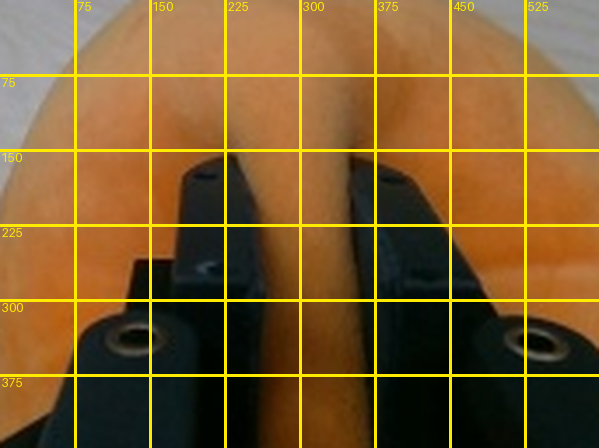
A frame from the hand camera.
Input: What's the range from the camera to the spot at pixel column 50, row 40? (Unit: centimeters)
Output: ~24.7 centimeters.
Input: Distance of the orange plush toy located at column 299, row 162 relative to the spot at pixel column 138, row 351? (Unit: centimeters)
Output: ~3.7 centimeters.
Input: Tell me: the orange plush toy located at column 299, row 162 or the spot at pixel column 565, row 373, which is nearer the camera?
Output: The spot at pixel column 565, row 373.
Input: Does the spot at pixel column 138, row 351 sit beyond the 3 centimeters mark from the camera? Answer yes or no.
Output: Yes.
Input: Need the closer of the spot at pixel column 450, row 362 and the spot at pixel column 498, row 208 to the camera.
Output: The spot at pixel column 450, row 362.
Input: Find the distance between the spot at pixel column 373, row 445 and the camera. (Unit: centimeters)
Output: ~8.5 centimeters.
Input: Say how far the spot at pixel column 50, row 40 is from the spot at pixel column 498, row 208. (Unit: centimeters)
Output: ~18.2 centimeters.
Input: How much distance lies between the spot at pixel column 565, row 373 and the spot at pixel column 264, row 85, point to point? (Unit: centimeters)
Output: ~5.7 centimeters.
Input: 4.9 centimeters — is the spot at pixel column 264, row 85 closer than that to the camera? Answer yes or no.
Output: No.
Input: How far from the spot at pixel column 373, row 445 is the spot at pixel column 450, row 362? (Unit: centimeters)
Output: ~1.4 centimeters.
